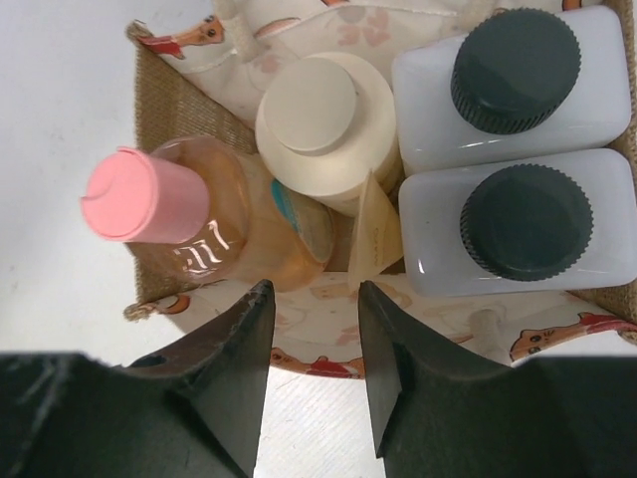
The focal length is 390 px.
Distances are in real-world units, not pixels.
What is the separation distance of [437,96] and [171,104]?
13.3 centimetres

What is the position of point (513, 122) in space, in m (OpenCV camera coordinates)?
(0.058, -0.036, 0.116)

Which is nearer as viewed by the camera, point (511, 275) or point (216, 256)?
point (511, 275)

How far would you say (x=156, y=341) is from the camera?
1.129 ft

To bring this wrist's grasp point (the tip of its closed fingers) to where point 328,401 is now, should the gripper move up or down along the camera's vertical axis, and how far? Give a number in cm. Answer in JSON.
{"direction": "down", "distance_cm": 10.8}

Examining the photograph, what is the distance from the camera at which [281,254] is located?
0.633 feet

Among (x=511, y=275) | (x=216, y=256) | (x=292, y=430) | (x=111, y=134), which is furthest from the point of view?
(x=111, y=134)

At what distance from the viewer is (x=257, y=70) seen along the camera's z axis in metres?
0.213

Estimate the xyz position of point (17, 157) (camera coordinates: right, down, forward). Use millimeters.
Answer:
(-310, -86, 393)

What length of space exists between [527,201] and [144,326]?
1.098ft

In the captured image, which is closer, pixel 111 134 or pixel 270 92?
pixel 270 92

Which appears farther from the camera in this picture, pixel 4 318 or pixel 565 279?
pixel 4 318

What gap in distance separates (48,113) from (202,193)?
352mm

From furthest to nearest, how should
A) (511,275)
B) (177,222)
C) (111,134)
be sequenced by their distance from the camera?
(111,134) > (177,222) > (511,275)

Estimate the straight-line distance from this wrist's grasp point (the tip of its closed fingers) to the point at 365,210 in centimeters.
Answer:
4.1

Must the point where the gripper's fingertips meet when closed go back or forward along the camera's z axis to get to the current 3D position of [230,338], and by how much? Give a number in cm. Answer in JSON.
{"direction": "back", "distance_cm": 6.1}

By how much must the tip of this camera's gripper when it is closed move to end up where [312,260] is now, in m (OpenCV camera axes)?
(-0.003, -0.006, 0.088)

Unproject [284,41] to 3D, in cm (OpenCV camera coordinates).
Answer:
(-1.8, -10.3, 19.8)

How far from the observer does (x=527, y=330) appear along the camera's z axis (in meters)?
0.144

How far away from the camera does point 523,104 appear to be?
10.9cm

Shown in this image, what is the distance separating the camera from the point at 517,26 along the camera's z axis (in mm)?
110

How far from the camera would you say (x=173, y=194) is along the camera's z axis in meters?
0.125

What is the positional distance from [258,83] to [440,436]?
0.213m

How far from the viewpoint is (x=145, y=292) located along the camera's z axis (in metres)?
0.176

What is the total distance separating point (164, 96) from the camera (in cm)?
19.0

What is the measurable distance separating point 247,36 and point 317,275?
14.5 cm
